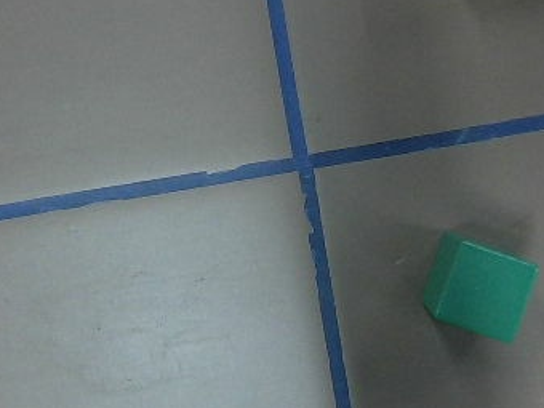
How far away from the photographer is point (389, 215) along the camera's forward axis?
48.1 cm

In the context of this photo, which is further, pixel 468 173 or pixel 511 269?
pixel 468 173

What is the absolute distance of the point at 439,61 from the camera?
0.47m

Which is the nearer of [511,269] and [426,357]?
[511,269]

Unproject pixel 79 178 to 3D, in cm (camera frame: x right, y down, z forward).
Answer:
(-12.5, -1.7, 48.3)

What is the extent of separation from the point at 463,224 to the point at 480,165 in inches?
1.57

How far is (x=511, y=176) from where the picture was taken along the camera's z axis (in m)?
0.48

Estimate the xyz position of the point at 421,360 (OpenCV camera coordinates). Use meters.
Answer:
(0.098, 0.103, 0.488)

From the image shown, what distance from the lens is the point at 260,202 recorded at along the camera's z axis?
482mm

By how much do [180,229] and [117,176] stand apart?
2.09 inches

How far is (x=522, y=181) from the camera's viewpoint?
478 mm

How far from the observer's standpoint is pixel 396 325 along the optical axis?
0.49 m

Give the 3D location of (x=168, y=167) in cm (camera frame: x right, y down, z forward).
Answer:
(-6.7, -2.4, 48.1)

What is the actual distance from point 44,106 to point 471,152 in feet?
0.91

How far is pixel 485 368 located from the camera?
48.8 centimetres

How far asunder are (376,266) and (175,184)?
0.464ft

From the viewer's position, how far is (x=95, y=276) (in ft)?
1.60

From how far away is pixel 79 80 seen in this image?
0.48 m

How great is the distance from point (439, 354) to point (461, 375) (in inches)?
0.80

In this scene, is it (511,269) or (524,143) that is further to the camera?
(524,143)

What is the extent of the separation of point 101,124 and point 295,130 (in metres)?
0.12
